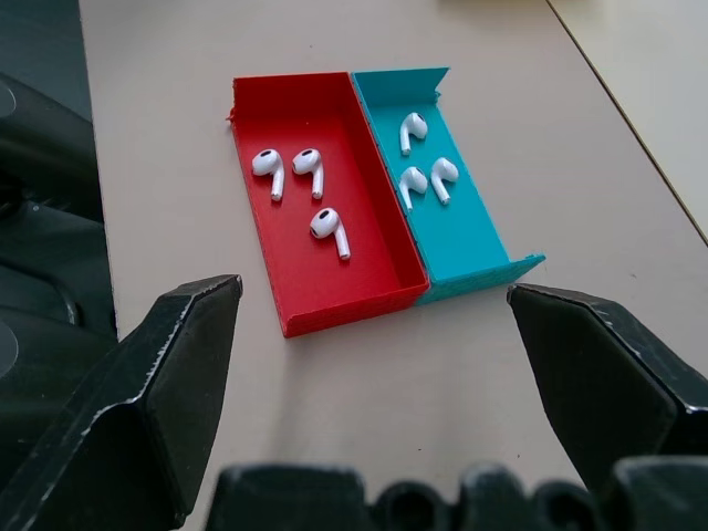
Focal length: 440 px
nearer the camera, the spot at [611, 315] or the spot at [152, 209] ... spot at [611, 315]
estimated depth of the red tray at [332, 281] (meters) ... 0.24
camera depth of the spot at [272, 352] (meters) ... 0.22
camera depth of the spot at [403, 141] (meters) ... 0.29
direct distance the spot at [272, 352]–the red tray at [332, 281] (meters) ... 0.05
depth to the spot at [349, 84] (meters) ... 0.27
